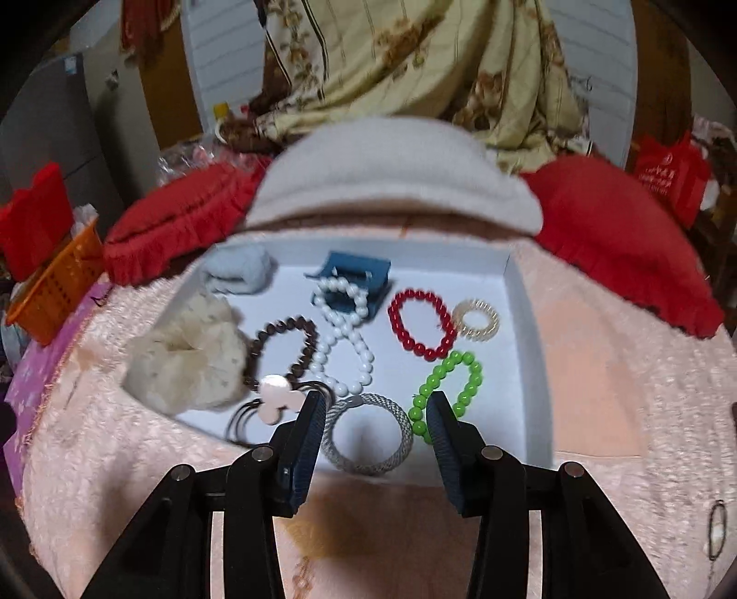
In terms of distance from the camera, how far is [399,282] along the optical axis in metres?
0.269

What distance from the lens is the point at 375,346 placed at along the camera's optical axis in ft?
0.733

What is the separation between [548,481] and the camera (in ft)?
0.214

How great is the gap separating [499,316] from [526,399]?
83 mm

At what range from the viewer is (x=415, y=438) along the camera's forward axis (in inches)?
6.79

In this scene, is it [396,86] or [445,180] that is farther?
[396,86]

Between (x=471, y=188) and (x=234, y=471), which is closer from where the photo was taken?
(x=234, y=471)

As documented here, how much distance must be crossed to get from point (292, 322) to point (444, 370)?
0.431 feet

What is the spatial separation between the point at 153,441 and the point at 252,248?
21.7 cm

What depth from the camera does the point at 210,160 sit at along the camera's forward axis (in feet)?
2.250

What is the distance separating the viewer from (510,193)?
0.883 feet

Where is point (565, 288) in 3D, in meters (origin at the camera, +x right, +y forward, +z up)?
(0.198, 0.239, 0.039)

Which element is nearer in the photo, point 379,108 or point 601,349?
point 601,349

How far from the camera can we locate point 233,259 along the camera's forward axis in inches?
10.63

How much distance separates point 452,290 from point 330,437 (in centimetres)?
16.9

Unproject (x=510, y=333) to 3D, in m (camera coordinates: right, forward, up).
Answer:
(0.117, 0.219, -0.006)

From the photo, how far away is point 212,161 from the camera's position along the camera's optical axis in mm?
684

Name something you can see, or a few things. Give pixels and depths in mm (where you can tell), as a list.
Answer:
- silver mesh bangle (369, 433)
- white tray (530, 332): 191 mm
